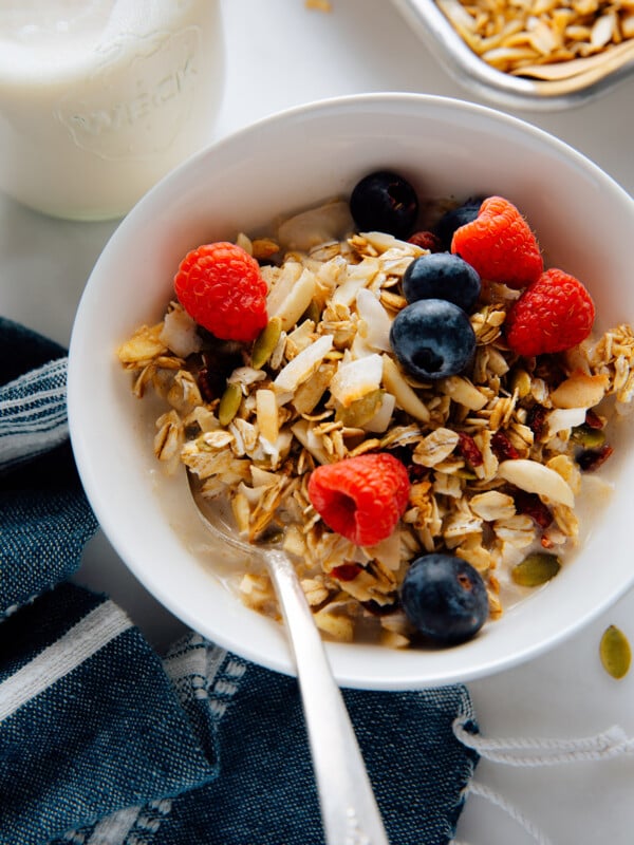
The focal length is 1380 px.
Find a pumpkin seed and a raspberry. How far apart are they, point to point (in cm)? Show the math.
Pumpkin seed: at (266, 342), depth ≈ 27.8 cm
Raspberry: at (360, 496), depth ≈ 25.3 cm
Offset across the image ≈ 3.5 cm
Depth offset = 27.8 - 25.3 = 2.5 cm
Distance = √(offset across the image² + depth offset²) = √(3.5² + 2.5²) = 4.3 cm
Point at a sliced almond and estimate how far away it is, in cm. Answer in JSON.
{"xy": [537, 480], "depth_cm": 27.1}
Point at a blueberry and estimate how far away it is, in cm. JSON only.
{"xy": [444, 598], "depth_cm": 26.0}
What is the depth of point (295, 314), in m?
0.280
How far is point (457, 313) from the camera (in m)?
0.262
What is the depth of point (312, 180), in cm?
29.4
